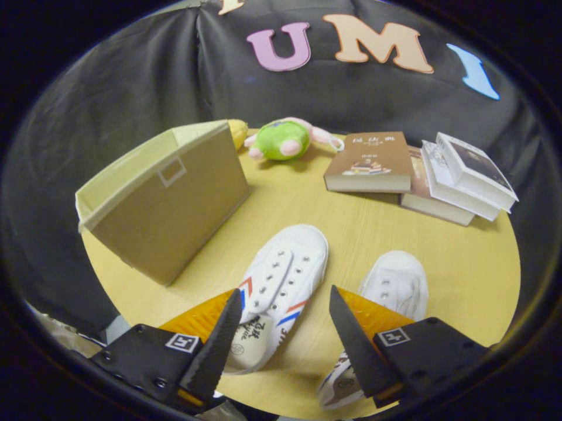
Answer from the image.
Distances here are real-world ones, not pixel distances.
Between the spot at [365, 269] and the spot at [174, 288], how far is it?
300 mm
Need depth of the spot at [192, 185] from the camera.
258 mm
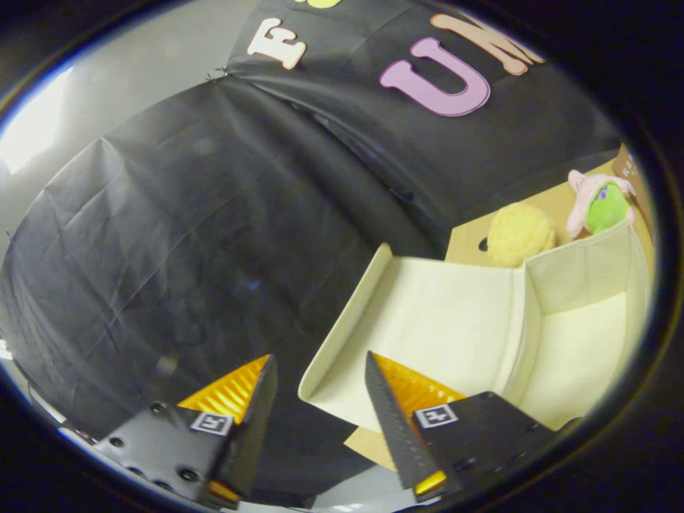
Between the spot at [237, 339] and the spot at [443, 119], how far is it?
953 mm
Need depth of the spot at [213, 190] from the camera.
574 mm
